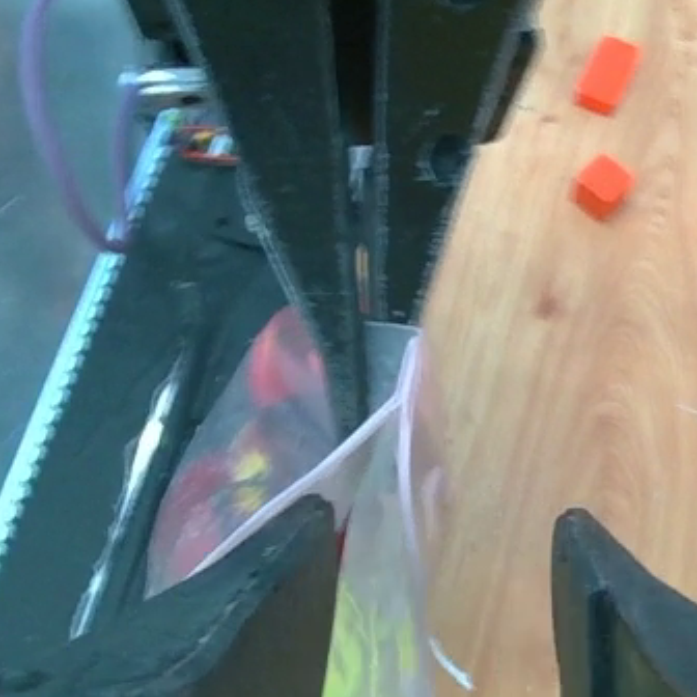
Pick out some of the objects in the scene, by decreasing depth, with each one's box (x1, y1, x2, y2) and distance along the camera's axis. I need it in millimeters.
small orange block: [575, 35, 639, 114]; 568 mm
small orange block: [573, 154, 633, 220]; 525 mm

